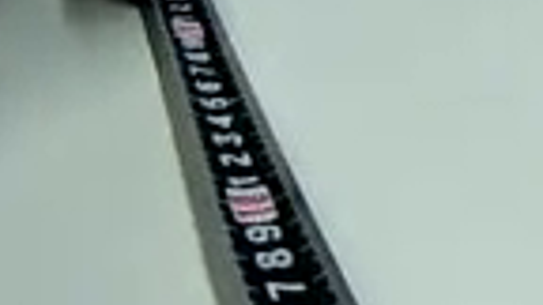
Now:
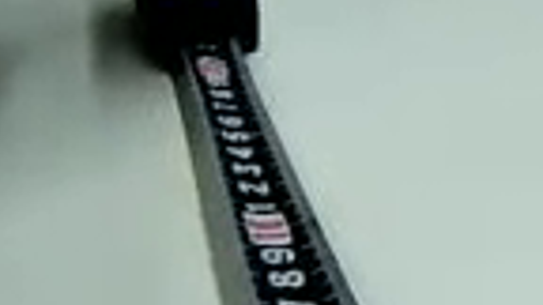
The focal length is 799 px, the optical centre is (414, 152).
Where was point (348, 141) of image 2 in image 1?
[320, 69]
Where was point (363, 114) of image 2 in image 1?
[334, 44]
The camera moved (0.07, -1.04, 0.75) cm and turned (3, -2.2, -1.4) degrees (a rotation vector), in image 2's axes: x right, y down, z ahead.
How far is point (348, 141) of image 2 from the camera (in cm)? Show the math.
In image 1: (320, 69)
Lens distortion: small
Without the rotation = (320, 69) rotated by (-3, 2.2, 1.4) degrees = (353, 109)
Disparity in y = 109 - 141 = -32 px
Pixels from centre = 109 - 152 = -43 px
Depth = (focal length · move down - pixels from centre · move ahead) / disparity = (799 · (-1.04) - (-43) · 0.75) / (-32) = (-830.96 - (-32.25)) / (-32) = -798.71 / (-32) = 25.0 cm
